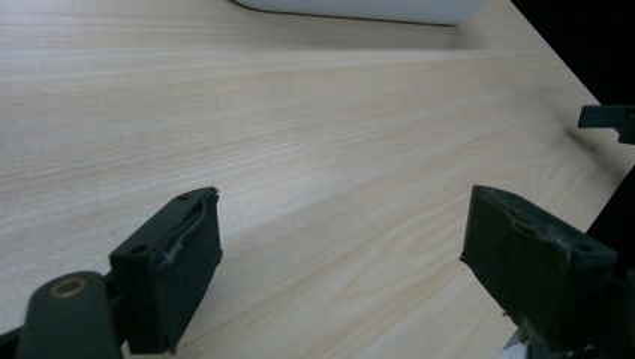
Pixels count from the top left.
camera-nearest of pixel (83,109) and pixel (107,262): pixel (107,262)
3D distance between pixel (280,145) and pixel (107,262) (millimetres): 90
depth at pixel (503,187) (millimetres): 248
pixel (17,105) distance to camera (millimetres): 117
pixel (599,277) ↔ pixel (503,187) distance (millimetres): 208
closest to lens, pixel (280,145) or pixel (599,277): pixel (599,277)
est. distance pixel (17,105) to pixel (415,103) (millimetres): 226
